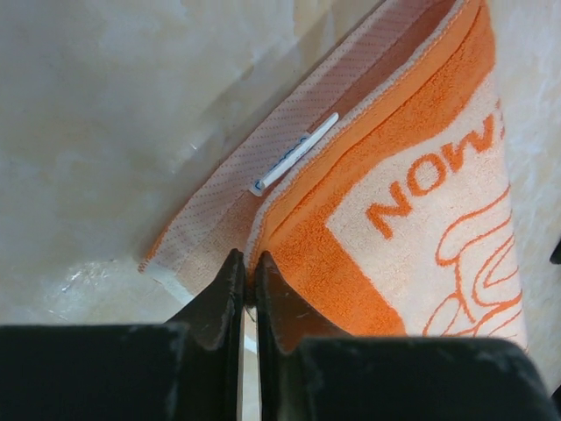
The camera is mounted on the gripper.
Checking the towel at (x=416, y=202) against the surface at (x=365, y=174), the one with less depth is the surface at (x=365, y=174).
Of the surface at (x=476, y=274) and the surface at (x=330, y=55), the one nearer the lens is the surface at (x=330, y=55).
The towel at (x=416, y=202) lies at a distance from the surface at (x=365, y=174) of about 4.9 cm.
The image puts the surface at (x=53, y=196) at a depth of 11.6 cm.
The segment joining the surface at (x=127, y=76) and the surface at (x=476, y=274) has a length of 27.8 cm.
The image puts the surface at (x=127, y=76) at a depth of 11.5 cm.
